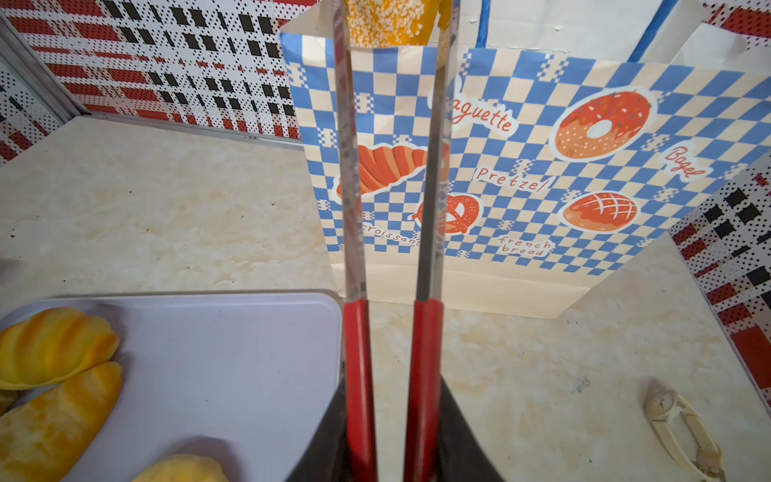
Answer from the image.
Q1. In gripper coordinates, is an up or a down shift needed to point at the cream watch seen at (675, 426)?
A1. down

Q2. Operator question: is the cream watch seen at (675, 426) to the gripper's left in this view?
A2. no

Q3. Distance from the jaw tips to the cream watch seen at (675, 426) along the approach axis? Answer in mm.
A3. 97 millimeters

